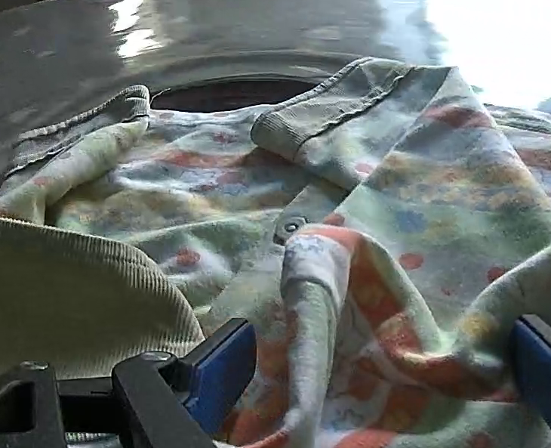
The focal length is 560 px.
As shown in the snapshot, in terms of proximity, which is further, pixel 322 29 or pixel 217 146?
pixel 322 29

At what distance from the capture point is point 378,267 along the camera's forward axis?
15.4 centimetres

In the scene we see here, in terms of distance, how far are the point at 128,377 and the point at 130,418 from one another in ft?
0.035

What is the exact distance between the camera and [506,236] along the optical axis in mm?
185

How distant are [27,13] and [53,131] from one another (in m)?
0.431

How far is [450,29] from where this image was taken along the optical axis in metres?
0.362

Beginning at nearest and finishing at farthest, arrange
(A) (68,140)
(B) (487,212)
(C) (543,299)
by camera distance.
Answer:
(C) (543,299), (B) (487,212), (A) (68,140)

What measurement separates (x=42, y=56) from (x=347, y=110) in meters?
0.354

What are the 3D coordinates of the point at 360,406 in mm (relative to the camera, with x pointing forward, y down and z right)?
(144, 49, 21)

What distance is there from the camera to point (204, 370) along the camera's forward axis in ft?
0.353

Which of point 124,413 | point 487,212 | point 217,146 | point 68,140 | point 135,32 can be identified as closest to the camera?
point 124,413

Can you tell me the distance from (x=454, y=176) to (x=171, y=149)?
0.482ft

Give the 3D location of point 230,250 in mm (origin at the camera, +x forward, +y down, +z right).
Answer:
(204, 10, -16)

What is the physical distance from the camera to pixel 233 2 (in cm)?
49.4

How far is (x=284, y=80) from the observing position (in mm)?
341

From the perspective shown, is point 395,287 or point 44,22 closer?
point 395,287

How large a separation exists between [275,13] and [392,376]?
14.74 inches

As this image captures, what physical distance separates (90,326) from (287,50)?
26.5cm

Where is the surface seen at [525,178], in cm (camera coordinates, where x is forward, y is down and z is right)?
(19.8, -1.7, 9.5)

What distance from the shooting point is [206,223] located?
0.710 feet

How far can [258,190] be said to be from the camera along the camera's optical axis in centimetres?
24.4

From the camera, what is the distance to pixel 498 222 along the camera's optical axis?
0.191 metres

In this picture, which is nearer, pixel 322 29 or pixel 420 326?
pixel 420 326
